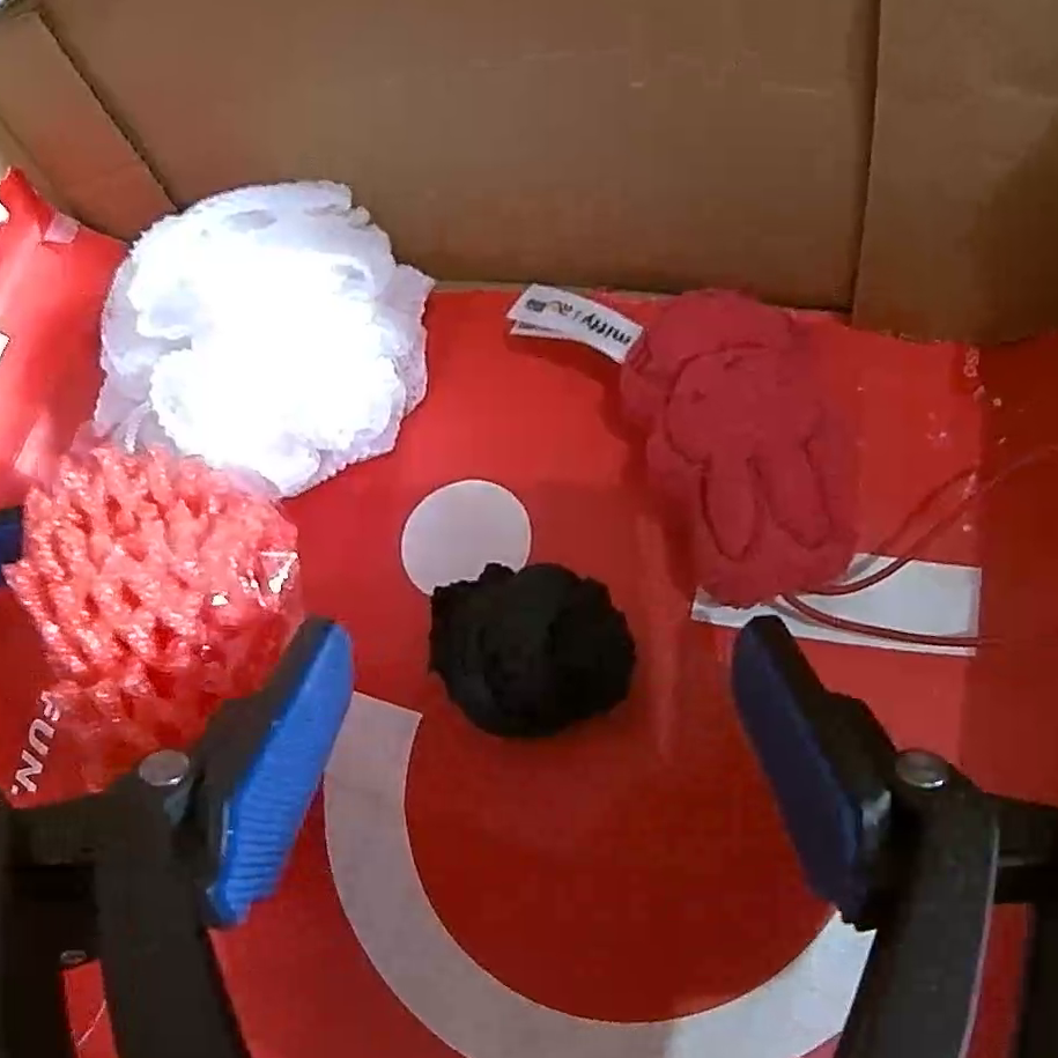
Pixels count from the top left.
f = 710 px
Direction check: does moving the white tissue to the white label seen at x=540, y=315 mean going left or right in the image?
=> right
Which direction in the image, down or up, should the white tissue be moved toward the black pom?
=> down
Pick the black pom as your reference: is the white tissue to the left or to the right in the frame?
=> left
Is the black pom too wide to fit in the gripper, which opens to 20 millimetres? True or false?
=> True
